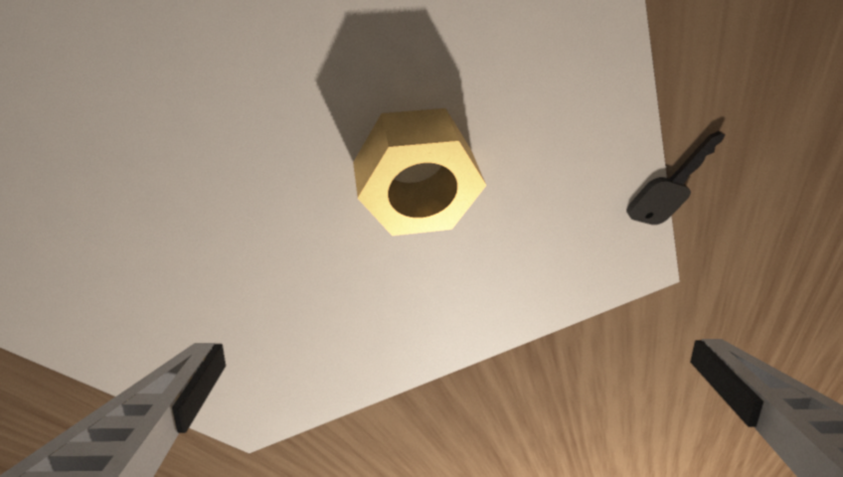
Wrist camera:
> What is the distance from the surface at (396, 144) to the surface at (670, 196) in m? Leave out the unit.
0.133
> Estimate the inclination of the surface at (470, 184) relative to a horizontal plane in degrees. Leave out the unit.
0
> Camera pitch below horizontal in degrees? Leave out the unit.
44
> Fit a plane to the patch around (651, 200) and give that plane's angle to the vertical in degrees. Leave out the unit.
90
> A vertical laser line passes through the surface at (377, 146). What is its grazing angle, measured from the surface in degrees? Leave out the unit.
0
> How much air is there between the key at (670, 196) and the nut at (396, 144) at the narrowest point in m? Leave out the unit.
0.083
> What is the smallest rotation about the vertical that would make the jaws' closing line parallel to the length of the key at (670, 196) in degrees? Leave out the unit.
67
